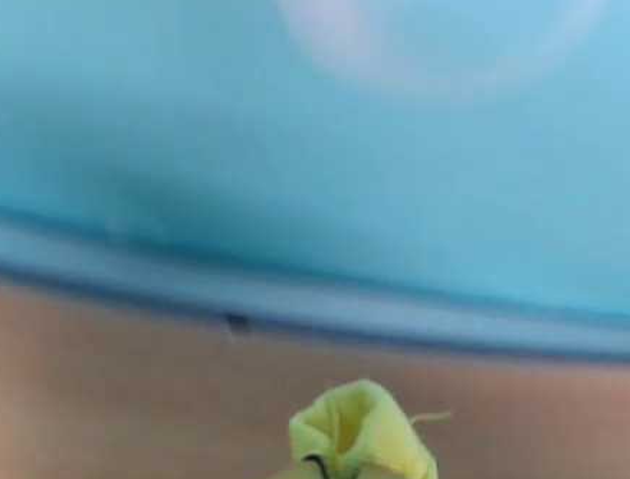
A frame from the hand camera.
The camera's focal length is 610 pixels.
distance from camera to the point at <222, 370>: 24.6cm
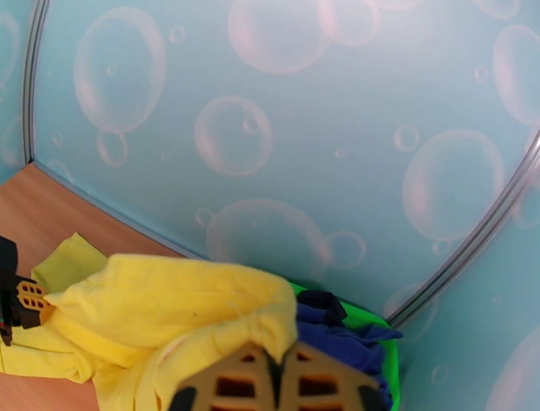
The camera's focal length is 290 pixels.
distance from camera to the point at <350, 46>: 38.6cm
